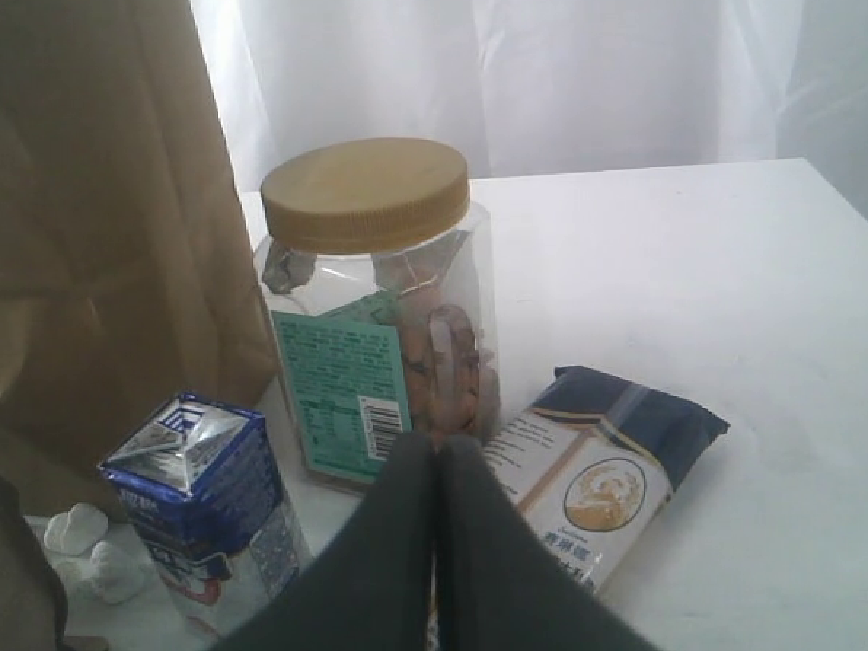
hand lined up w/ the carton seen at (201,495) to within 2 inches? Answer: no
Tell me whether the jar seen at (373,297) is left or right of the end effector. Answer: That's left.
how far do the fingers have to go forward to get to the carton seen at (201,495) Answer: Roughly 11.4 centimeters.
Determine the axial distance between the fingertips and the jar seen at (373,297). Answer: That'd be 20.0 centimeters.
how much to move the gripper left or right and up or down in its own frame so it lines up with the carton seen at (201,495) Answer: It's 8.2 centimeters left and 8.3 centimeters down.
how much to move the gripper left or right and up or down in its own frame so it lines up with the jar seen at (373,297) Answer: You'd move 2.6 centimeters left and 4.1 centimeters down.
